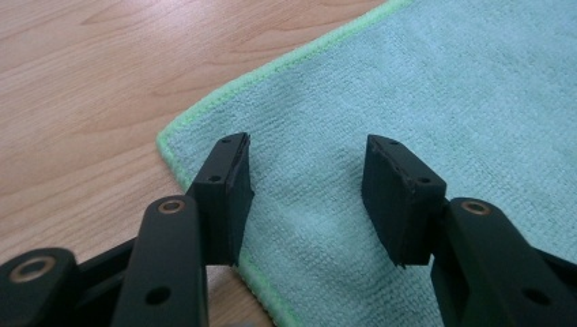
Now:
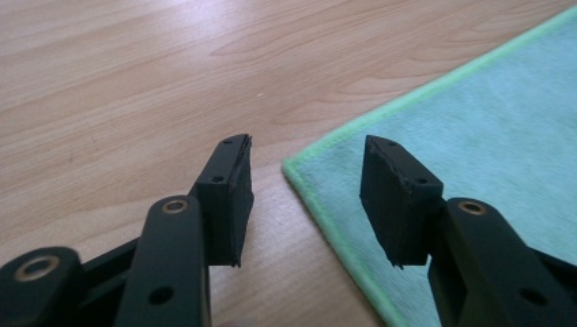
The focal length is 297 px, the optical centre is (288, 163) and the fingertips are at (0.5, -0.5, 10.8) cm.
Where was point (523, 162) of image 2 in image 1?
[447, 111]
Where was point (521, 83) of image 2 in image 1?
[449, 20]
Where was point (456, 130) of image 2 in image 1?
[369, 79]
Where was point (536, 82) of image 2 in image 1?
[466, 17]
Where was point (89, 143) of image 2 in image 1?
out of view
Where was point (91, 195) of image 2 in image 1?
out of view
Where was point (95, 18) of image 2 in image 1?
out of view
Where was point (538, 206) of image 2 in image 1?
[458, 161]
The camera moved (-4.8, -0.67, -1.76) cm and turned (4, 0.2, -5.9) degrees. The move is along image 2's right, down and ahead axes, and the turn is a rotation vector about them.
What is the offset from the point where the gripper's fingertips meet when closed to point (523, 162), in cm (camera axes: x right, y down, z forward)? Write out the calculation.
Match in image 1: (447, 111)
Lens distortion: small
With the camera's turn undone = (447, 111) rotated by (-4, -0.2, 5.9) degrees = (448, 149)
Disparity in x = 448 − 523 = -75 px
Pixels from centre = 448 − 288 = 160 px
Depth = (focal length × move right − pixels from centre × move ahead) / disparity = (297 × (-4.8) − 160 × (-1.76)) / (-75) = (-1425.6 − (-281.6)) / (-75) = -1144 / (-75) = 15.3 cm
Right of the camera ≈ 12.3 cm
Down from the camera ≈ 0.0 cm
Offset = (right, down, depth) − fingertips = (12.3, 0.0, 15.3) − (0.5, -0.5, 10.8) = (11.8, 0.5, 4.5) cm
If I closed now, would that point be between the fingertips? no
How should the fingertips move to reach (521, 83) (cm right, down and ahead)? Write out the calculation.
Match in image 1: (449, 20)
Lens distortion: small
With the camera's turn undone = (449, 20) rotated by (-4, -0.2, 5.9) degrees = (456, 61)
Disparity in x = 456 − 521 = -65 px
Pixels from centre = 456 − 288 = 168 px
Depth = (focal length × move right − pixels from centre × move ahead) / disparity = (297 × (-4.8) − 168 × (-1.76)) / (-65) = (-1425.6 − (-295.68)) / (-65) = -1129.92 / (-65) = 17.4 cm
Right of the camera ≈ 13.9 cm
Down from the camera ≈ -4.7 cm
Offset = (right, down, depth) − fingertips = (13.9, -4.7, 17.4) − (0.5, -0.5, 10.8) = (13.4, -4.2, 6.6) cm
If I closed now, would that point be between the fingertips? no
